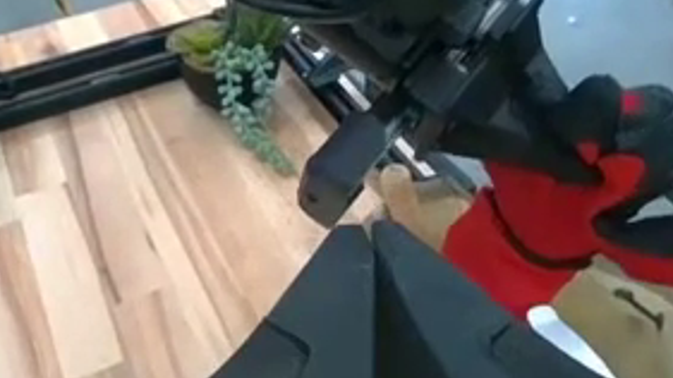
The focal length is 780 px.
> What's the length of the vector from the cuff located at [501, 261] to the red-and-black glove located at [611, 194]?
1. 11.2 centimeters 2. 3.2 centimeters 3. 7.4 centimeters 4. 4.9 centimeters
3.
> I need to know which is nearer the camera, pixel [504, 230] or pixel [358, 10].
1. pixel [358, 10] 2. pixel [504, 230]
1.
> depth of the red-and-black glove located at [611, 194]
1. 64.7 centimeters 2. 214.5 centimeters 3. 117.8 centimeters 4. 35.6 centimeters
4.
